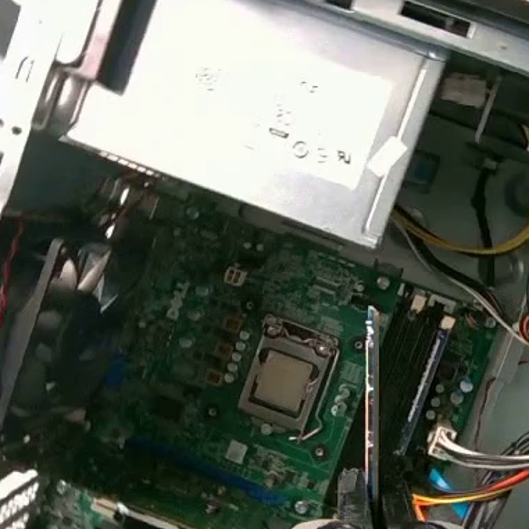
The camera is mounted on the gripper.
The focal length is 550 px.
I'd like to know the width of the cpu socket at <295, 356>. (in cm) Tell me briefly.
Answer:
The breadth of the cpu socket at <295, 356> is about 4.7 cm.
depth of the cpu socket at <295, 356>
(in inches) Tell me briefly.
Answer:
Seen from the camera, the cpu socket at <295, 356> lies at a depth of 13.9 in.
